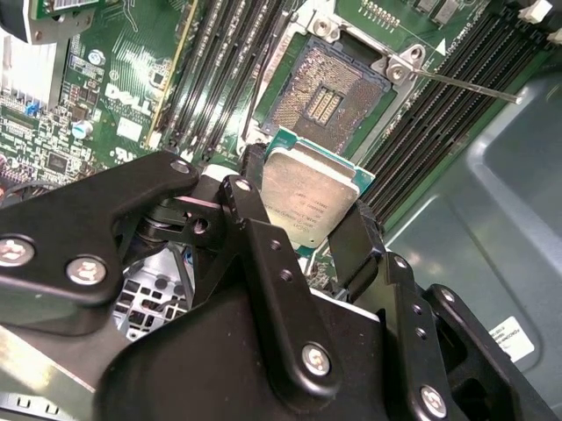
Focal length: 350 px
> In this picture, how far from the camera is the surface at (269, 111) (mm)? Digits only.
198
> Of the cpu at pixel (310, 196) and the surface at (114, 18), which is a longer way from the camera?
surface at (114, 18)
> Does the camera see the surface at (91, 129) from a shorter distance than the surface at (169, 202)? Write 1 for yes and 0 for no.
0
> How far does the surface at (149, 68) lie from the point of view of this shot (mm)? Digits only.
188
> Is the surface at (335, 408) or the surface at (515, 285) the nearer one?
surface at (335, 408)
